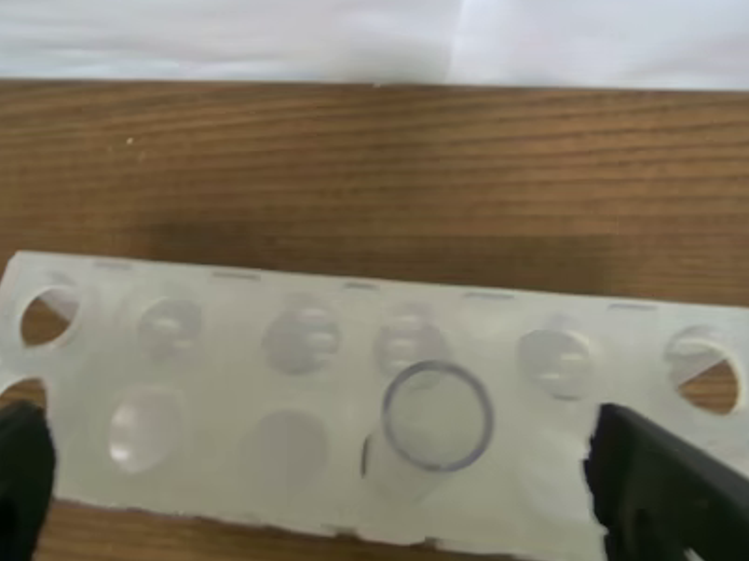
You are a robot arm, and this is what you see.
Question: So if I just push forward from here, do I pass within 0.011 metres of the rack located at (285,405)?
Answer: no

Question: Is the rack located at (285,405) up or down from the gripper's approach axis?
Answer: down

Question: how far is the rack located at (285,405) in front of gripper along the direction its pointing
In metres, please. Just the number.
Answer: 0.030

